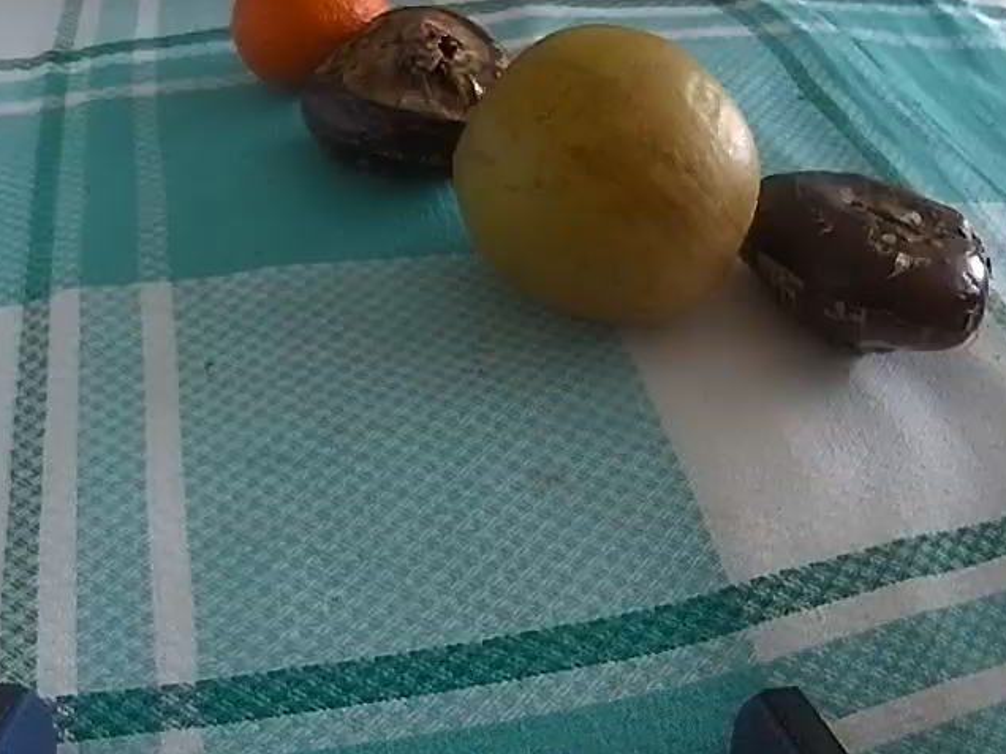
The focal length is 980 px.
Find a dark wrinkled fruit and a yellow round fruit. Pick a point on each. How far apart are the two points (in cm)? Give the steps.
Dark wrinkled fruit: at (872, 264), depth ~ 13.7 cm
Yellow round fruit: at (609, 173), depth ~ 13.2 cm
Gap across the image ~ 4.6 cm
Depth gap = 13.7 - 13.2 = 0.5 cm
Distance = sqrt(gap across the image**2 + depth gap**2) = sqrt(4.6**2 + 0.5**2) = 4.6 cm
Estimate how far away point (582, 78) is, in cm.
13.3
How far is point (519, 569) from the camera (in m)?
0.13
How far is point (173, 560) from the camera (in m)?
0.13
